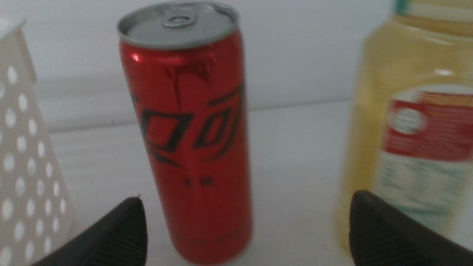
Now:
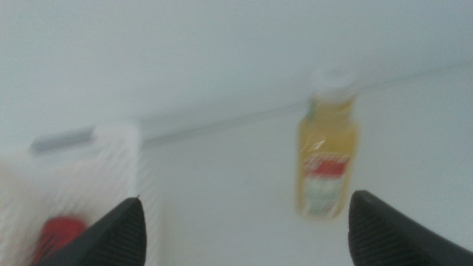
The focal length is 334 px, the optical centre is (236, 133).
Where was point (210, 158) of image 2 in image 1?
hidden
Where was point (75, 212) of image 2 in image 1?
out of view
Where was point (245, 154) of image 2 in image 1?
hidden
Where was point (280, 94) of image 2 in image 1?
[296, 88]
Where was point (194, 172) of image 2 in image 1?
[139, 180]
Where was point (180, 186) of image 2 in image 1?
[108, 200]
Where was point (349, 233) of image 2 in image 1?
on the gripper
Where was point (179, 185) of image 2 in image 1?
[108, 197]
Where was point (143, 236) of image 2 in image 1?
on the gripper
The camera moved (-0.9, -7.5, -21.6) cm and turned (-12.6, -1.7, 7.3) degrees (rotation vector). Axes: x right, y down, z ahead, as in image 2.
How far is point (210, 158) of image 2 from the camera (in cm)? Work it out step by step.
Match in image 1: hidden, so can't triangulate
Depth by eye ≈ 53.1 cm
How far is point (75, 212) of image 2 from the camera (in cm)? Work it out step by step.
Match in image 1: out of view, so can't triangulate
Depth by eye ≈ 46.7 cm
